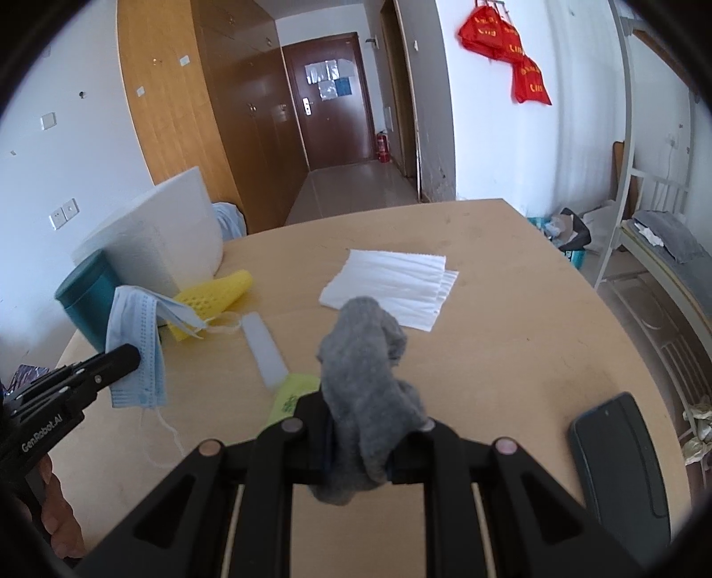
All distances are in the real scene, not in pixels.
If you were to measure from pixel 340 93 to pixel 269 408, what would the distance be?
4.01m

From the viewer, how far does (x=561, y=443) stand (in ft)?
0.44

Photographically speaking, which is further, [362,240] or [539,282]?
[362,240]

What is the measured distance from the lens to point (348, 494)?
79 millimetres

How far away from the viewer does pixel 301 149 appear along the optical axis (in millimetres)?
3269

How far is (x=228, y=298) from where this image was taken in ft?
0.92

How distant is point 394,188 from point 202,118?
194.4cm

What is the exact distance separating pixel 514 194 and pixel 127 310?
182.9 centimetres

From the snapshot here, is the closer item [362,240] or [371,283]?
[371,283]

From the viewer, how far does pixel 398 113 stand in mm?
2301

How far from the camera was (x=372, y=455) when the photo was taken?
69 millimetres

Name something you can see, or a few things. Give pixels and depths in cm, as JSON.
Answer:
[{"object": "grey sock", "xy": [365, 378], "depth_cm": 7.4}, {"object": "table", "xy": [512, 320], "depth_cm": 22.6}]

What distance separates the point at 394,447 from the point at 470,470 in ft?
0.08

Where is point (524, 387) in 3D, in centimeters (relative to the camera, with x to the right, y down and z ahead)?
(13.0, 6.6, 17.5)

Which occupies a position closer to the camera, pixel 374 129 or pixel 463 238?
pixel 463 238

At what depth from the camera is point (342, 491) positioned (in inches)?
3.03

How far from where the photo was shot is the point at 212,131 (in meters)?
1.18

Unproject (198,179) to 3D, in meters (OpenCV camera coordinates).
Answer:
(-0.242, -0.189, 0.335)
